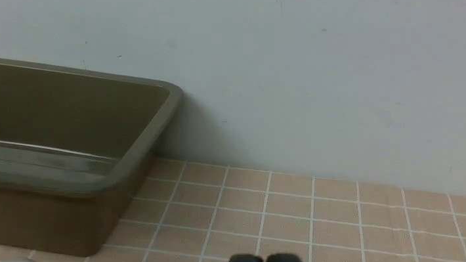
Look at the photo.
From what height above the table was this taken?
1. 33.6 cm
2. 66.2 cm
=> 1
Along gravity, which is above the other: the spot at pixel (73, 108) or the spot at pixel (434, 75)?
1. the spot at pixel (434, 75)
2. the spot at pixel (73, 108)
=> 1
